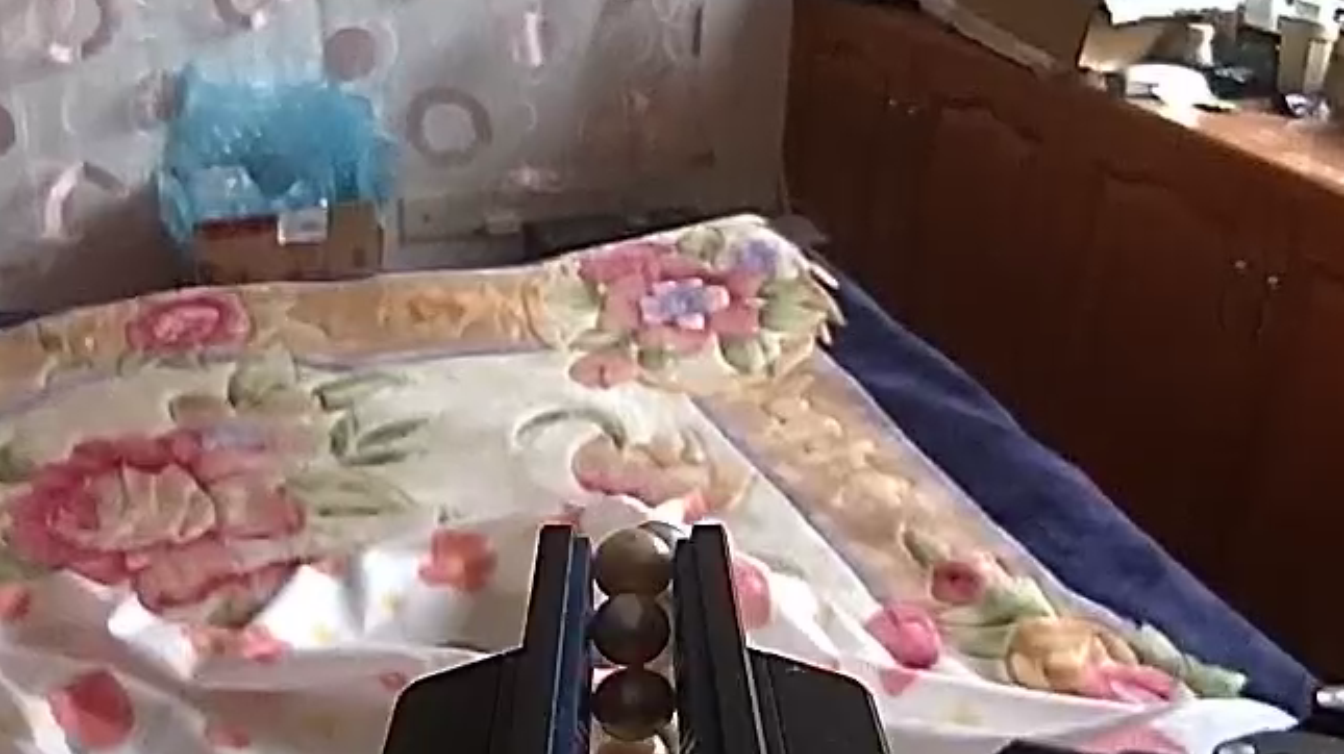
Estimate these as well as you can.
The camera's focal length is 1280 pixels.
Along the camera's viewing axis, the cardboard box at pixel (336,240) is 192.4 centimeters out.
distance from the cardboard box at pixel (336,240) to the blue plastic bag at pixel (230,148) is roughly 26.4 centimeters
